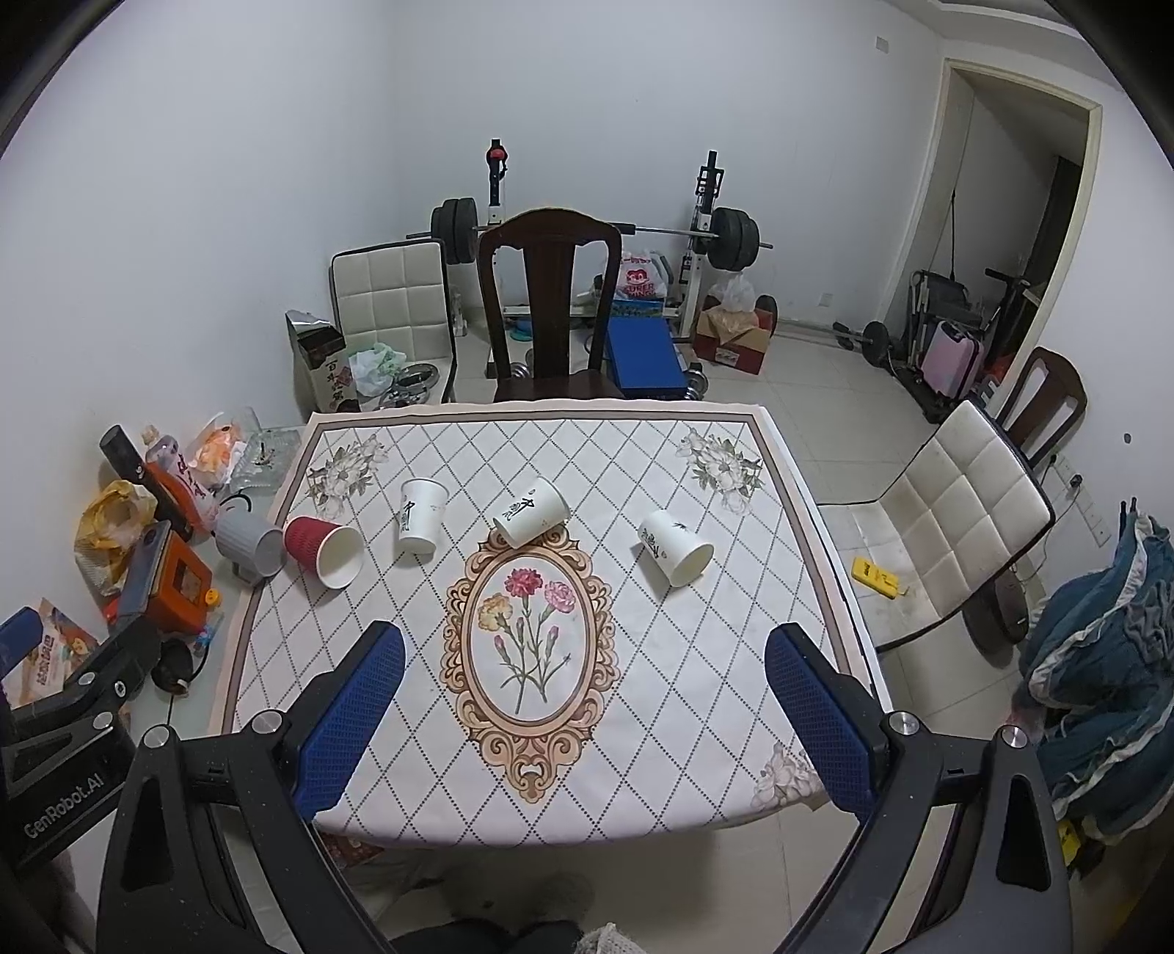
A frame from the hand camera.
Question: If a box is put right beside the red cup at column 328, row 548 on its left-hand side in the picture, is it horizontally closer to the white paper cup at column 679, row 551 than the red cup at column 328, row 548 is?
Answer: no

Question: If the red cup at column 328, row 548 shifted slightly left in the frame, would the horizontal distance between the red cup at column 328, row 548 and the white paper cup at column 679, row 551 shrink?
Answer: no

